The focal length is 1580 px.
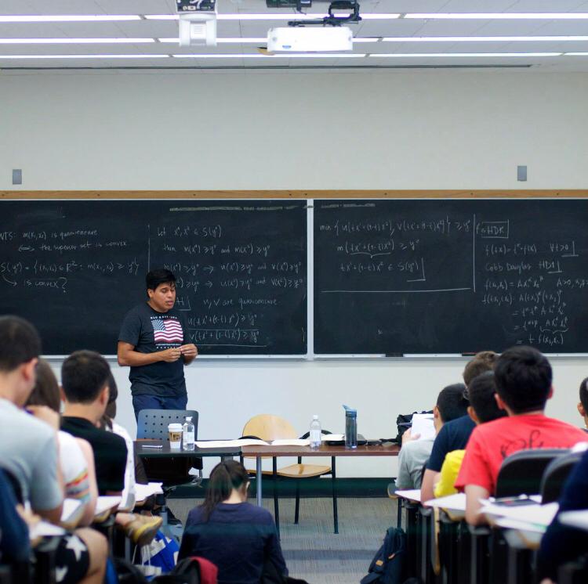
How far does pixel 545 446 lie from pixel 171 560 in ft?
8.72

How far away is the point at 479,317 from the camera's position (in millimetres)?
12408

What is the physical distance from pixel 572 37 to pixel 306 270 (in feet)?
9.98

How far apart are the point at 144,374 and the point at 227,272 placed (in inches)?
75.8

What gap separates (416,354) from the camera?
12.4 metres

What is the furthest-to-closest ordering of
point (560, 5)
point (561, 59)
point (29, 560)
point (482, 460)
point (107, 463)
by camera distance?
point (561, 59) > point (560, 5) > point (107, 463) > point (482, 460) > point (29, 560)

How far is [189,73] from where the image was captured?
1230cm

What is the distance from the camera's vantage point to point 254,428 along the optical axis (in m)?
11.1

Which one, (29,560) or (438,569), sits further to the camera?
(438,569)

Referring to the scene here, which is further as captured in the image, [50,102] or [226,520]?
[50,102]

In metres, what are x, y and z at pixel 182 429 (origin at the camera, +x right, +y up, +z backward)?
(-0.66, -0.81, -9.35)

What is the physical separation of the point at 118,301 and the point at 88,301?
9.4 inches

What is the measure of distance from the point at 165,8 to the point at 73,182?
143 inches

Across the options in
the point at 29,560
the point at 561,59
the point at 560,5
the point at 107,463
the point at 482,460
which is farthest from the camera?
the point at 561,59

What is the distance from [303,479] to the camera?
1102 cm

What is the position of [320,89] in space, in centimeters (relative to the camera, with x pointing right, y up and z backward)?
(21, 159, -1241)

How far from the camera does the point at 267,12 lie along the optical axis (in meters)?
9.12

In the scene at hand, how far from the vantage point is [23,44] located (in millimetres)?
10585

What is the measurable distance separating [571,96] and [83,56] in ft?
12.8

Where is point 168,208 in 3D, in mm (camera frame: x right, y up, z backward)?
(-984, 653, -12380)

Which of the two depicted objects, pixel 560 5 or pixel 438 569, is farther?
pixel 560 5

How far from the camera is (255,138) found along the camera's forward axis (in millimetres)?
12429

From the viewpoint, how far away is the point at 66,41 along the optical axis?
10.4m
